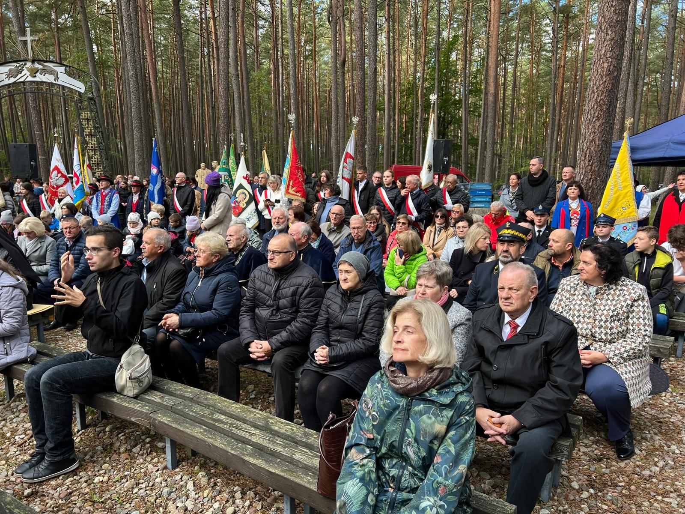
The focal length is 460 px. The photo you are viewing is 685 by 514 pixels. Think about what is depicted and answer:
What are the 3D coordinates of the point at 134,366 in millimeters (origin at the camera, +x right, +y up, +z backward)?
(-1548, -810, -3416)

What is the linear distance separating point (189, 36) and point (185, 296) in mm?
31882

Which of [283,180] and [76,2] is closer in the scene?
[283,180]

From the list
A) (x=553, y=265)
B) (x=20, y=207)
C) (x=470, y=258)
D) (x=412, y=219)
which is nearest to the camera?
(x=553, y=265)

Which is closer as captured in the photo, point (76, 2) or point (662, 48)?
point (76, 2)

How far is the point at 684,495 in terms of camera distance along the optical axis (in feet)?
9.55

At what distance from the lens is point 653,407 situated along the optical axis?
4.06 meters

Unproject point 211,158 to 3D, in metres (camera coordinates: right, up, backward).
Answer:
(-8.23, 6.16, -28.83)

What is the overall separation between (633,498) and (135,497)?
10.5 feet

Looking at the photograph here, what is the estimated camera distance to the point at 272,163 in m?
34.2

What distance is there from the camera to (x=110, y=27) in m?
26.6

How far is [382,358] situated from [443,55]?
2495cm

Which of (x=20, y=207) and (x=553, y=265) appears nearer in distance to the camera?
(x=553, y=265)

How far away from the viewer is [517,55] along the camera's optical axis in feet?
80.9

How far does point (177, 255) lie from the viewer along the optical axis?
7.54m

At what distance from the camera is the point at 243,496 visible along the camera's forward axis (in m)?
2.98

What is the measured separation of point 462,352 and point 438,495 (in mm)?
1538

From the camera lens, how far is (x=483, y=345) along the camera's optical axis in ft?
9.55

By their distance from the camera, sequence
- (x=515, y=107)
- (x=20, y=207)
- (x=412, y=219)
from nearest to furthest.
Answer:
(x=412, y=219), (x=20, y=207), (x=515, y=107)

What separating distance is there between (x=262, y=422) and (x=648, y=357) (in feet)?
9.21

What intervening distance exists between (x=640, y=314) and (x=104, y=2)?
86.4ft

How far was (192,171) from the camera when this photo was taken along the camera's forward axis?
2431 cm

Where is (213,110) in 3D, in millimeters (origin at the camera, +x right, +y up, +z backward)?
(-7806, 8897, -27891)
